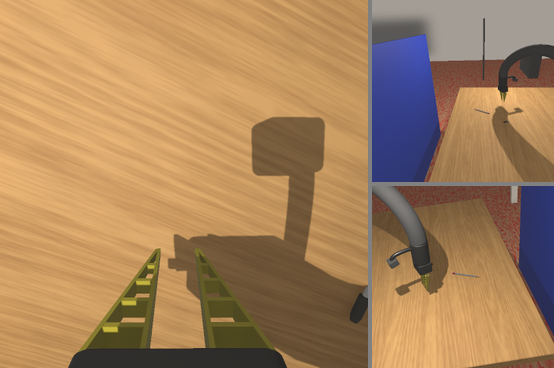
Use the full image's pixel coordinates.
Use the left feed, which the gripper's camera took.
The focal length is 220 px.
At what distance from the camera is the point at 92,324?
223mm

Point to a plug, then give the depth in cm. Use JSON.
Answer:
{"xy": [360, 305], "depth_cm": 23.0}

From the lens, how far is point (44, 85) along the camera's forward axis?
16.9cm

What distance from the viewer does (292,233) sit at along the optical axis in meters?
0.214

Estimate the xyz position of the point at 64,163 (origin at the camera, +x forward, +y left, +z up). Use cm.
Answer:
(18.4, 10.2, 1.7)

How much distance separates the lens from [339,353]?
255 mm

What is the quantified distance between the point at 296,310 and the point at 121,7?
32.0 centimetres

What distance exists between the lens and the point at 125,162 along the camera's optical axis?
0.187 meters

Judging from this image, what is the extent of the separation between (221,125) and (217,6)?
0.086 metres

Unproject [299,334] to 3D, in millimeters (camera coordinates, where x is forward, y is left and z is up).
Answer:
(245, -127, -166)

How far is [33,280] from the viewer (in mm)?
207

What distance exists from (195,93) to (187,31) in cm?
4.4

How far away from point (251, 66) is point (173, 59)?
6.2 centimetres

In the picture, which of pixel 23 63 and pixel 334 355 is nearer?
pixel 23 63

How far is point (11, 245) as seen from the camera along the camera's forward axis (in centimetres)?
19.7

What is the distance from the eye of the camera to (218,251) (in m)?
0.214

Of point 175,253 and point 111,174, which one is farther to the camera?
point 175,253
